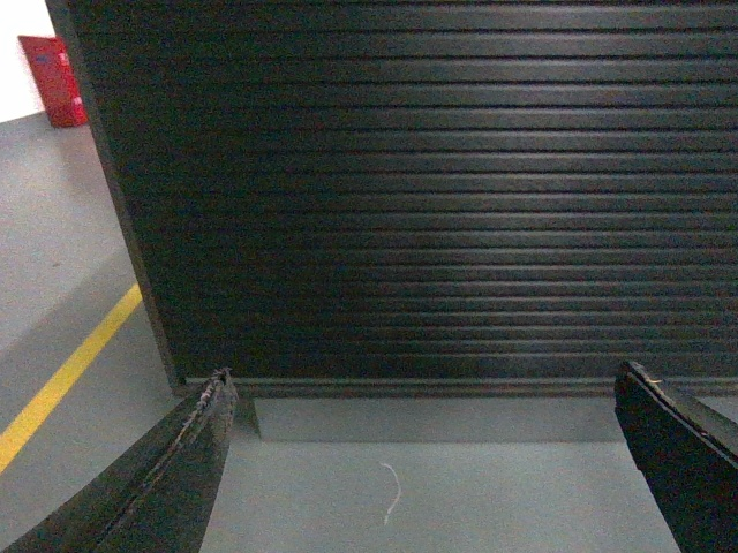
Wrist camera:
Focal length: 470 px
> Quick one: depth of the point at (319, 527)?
Around 64.2 centimeters
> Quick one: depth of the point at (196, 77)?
Around 45.6 centimeters
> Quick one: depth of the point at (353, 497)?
Around 68.2 centimeters
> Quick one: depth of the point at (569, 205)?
Around 51.9 centimeters
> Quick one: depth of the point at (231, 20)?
Around 42.9 centimeters
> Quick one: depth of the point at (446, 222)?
Around 53.4 centimeters
